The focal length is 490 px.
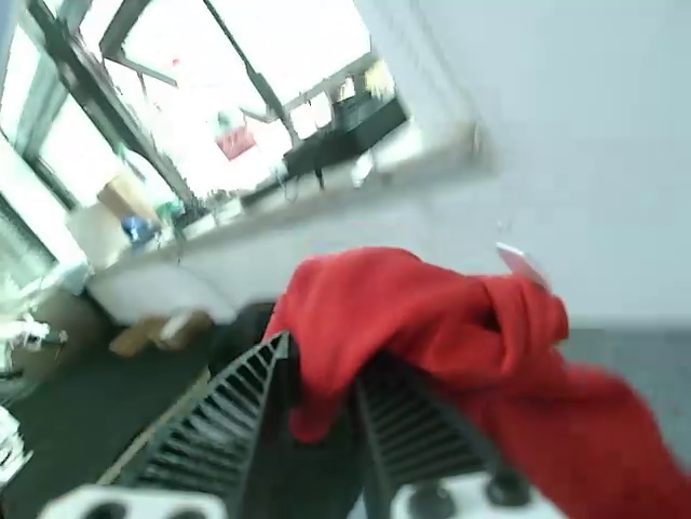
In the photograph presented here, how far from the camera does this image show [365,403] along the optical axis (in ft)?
0.332

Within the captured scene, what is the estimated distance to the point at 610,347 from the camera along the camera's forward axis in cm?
49.4

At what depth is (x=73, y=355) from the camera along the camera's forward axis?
189.8cm

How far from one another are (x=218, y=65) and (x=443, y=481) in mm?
866

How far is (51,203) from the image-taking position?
6.824 feet

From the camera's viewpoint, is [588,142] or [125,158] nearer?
[588,142]

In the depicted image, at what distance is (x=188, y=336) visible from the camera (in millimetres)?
1349

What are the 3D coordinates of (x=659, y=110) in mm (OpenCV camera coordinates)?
(250, -119, 387)

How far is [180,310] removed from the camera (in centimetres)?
134.2

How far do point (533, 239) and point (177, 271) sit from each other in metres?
0.882

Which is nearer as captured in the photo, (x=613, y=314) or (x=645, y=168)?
(x=645, y=168)

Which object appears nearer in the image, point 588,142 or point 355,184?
point 588,142

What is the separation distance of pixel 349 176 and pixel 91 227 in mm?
1243

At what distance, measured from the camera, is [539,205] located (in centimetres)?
50.0

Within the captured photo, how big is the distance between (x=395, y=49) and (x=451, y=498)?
1.491 feet

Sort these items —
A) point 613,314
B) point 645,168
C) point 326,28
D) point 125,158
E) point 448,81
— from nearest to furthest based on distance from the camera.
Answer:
point 645,168 → point 448,81 → point 613,314 → point 326,28 → point 125,158

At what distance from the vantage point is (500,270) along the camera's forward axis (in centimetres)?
58.7

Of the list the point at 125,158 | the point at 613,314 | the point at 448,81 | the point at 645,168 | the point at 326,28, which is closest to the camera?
the point at 645,168

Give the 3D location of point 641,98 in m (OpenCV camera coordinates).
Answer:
(0.238, -0.129, 0.389)

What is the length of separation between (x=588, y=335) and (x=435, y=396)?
0.491 m

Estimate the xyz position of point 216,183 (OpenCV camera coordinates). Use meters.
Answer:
(-0.276, -0.167, 1.057)

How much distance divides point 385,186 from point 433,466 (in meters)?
0.501

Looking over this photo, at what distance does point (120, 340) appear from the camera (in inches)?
67.16
